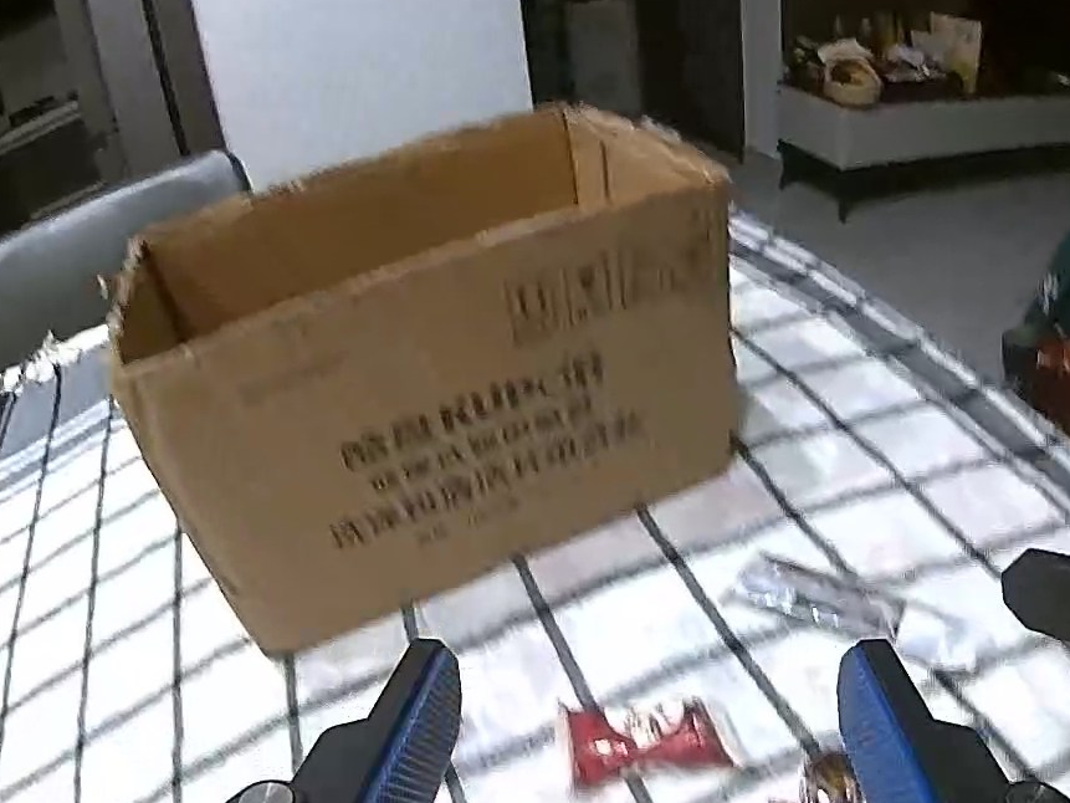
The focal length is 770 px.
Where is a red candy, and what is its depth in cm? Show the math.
Location: (646, 741)
Edges: (567, 752), (717, 727)
Span in pixels = √((717 − 567)² + (752 − 727)²) = 152 px
True span ≈ 5.1 cm
Depth = focal length × true span ÷ span in pixels = 770 × 5.1 ÷ 152 = 25.8 cm
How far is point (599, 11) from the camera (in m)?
3.083
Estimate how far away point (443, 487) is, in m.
0.284
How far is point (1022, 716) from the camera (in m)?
0.252
